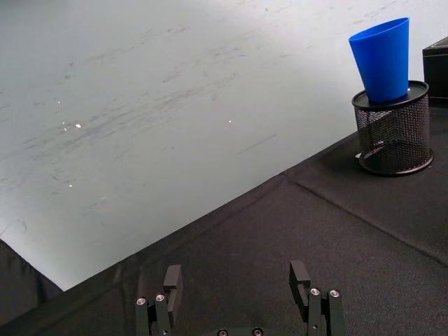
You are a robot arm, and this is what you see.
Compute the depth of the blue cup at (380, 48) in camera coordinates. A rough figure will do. 30 cm.
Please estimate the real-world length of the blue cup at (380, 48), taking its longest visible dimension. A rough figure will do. 9 cm.
